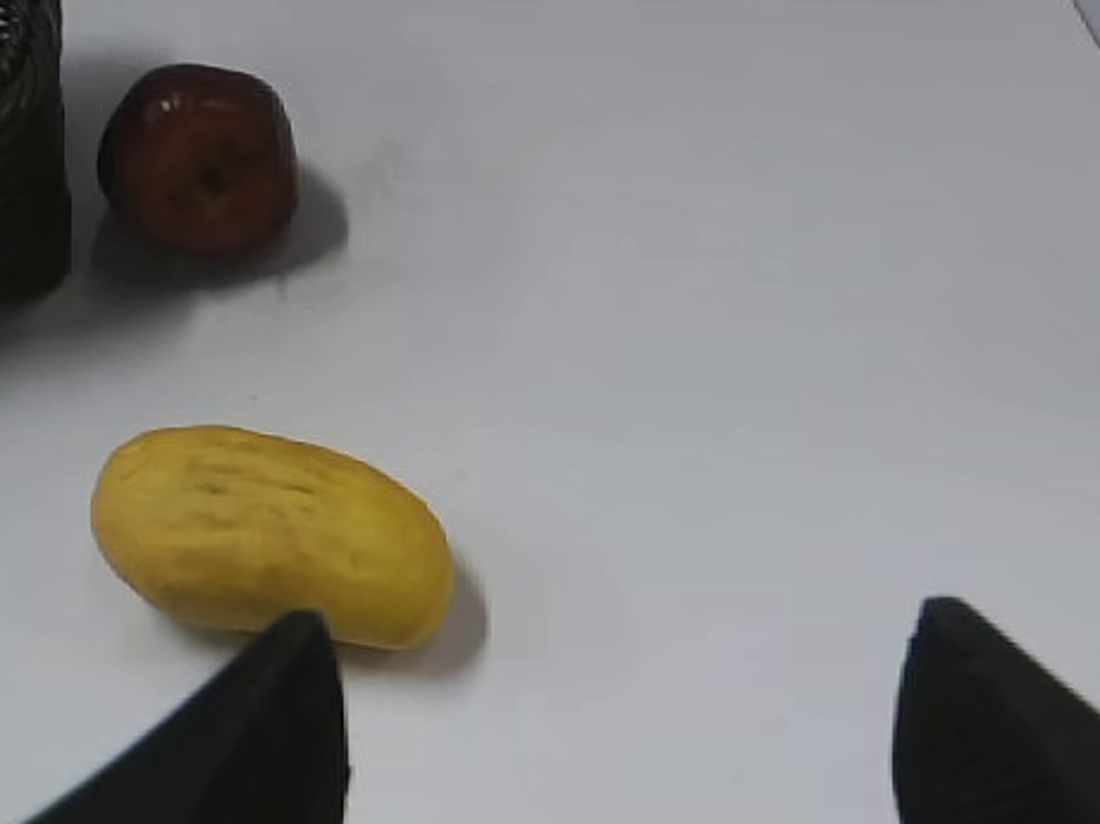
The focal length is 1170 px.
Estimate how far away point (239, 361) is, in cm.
43.3
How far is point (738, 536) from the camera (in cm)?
38.9
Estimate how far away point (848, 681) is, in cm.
35.8
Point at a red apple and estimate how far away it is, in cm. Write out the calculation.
Pixel: (196, 146)
Opposite edges: (198, 65), (198, 251)
Apparent size = 251 - 65 = 186 px
True size ~ 6.7 cm
Distance from the camera = focal length * true size / apparent size = 1170 * 6.7 / 186 = 42.1 cm
